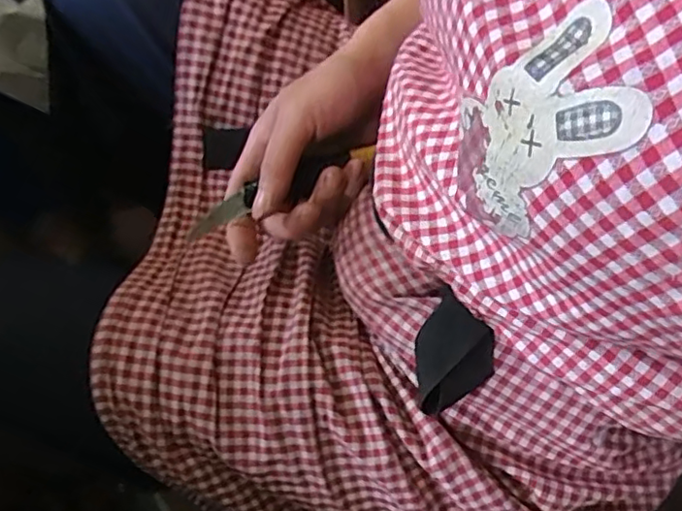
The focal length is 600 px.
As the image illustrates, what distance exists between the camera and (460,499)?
1.165ft

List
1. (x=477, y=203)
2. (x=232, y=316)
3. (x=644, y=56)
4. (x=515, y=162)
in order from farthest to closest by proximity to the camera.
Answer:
(x=232, y=316) → (x=477, y=203) → (x=515, y=162) → (x=644, y=56)

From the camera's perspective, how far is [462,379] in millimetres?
335

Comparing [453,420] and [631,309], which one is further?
[453,420]

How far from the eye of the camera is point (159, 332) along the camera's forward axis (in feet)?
1.353

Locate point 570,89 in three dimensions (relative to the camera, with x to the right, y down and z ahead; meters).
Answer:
(0.071, -0.050, 0.181)

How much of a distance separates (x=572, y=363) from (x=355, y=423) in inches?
6.12

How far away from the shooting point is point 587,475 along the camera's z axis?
36.2 cm

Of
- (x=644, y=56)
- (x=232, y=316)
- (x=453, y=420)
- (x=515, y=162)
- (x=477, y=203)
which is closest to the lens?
(x=644, y=56)

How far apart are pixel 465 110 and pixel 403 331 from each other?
0.164 m

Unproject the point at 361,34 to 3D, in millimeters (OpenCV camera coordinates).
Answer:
(16, -139, 396)

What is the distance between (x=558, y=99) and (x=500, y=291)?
11.0cm

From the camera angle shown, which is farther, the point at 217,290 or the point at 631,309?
the point at 217,290

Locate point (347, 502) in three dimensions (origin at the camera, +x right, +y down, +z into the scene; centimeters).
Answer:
(0.6, 16.8, 39.4)

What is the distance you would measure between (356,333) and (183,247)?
0.160 meters

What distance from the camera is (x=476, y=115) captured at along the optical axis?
228 mm

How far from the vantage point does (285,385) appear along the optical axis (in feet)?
1.268

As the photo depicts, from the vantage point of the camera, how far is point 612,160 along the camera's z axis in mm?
170

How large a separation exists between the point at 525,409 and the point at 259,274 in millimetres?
214

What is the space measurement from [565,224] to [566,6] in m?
0.071

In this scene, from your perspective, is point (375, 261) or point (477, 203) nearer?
point (477, 203)

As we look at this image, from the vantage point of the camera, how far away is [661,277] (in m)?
0.180

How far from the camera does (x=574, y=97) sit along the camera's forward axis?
17.9 cm
